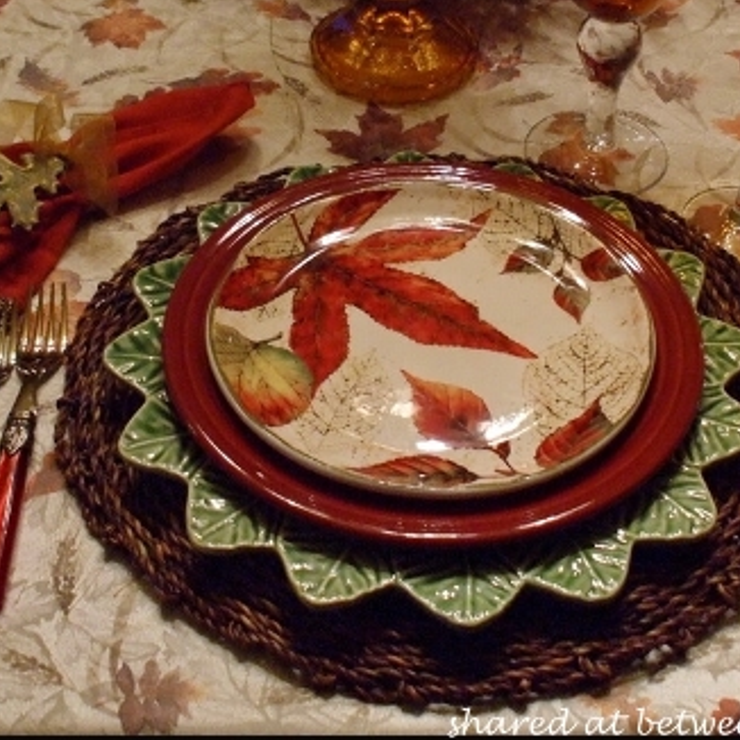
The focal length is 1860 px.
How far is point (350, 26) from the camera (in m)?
1.229
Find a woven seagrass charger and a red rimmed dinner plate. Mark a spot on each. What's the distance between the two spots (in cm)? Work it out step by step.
Woven seagrass charger: pixel (402, 627), depth ≈ 81.8 cm
Red rimmed dinner plate: pixel (430, 505), depth ≈ 82.7 cm
Offset in the image plane ≈ 5.4 cm
Depth offset = 82.7 - 81.8 = 0.9 cm
Total distance = sqrt(offset in the image plane^2 + depth offset^2) = sqrt(5.4^2 + 0.9^2) = 5.5 cm
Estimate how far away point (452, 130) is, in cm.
116.1
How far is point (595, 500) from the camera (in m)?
0.824
